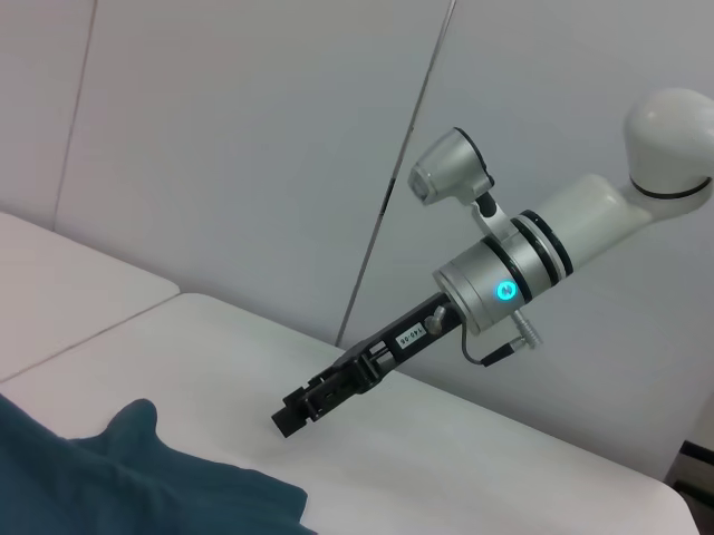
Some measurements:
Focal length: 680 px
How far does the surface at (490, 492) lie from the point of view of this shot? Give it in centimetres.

59.1 centimetres.

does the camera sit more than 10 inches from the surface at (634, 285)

Yes.

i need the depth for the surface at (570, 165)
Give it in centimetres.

69.5 centimetres.

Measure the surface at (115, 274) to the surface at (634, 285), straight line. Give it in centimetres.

56.3 centimetres.

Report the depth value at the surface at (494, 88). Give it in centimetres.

69.3 centimetres.

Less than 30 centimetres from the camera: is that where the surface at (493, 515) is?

No.

